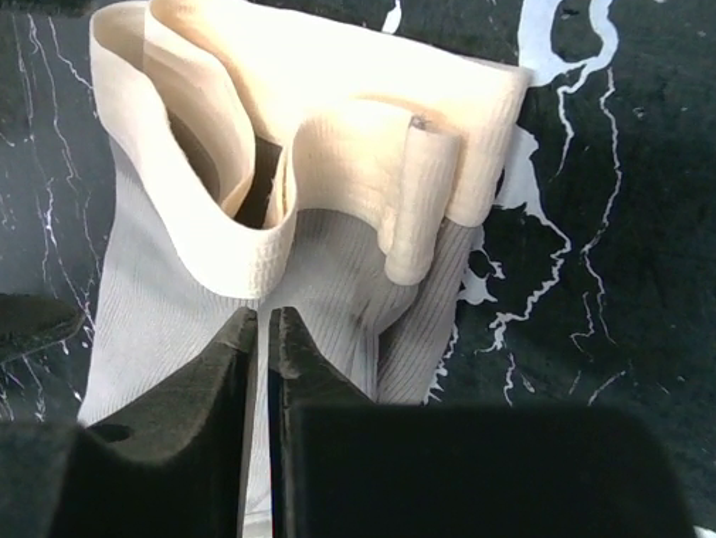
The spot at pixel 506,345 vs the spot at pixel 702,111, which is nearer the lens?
spot at pixel 702,111

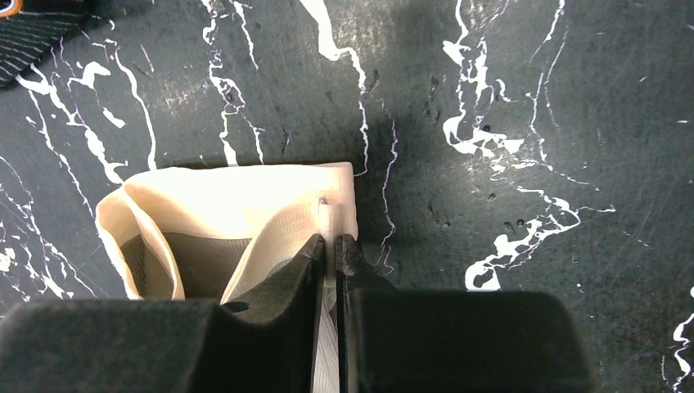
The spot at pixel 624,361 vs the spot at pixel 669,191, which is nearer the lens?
spot at pixel 669,191

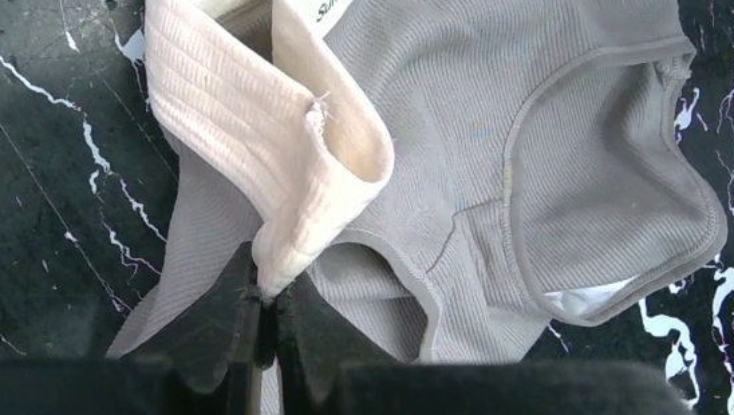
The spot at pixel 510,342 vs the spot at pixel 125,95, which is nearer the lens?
spot at pixel 125,95

